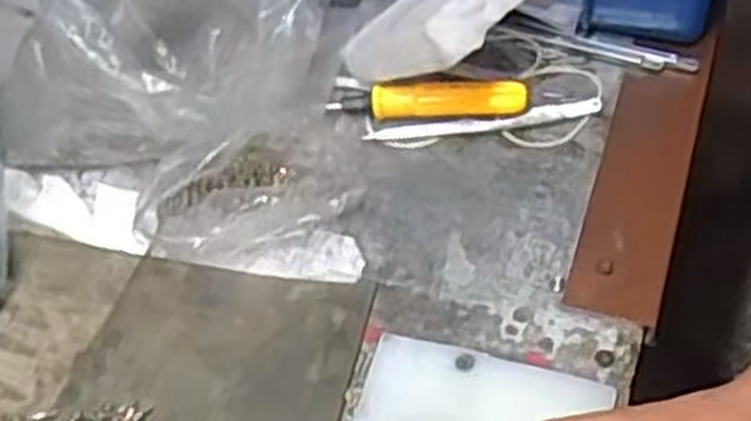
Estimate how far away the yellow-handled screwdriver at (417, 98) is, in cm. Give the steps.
Edges: (330, 104), (530, 96)
Real size across the view ≈ 9.2 cm
Size in the image = √((530 − 330)² + (104 − 96)²) = 200 px
Focal length ≈ 1000 px
Depth = focal length × real size / size in the image = 1000 × 9.2 / 200 = 46.0 cm
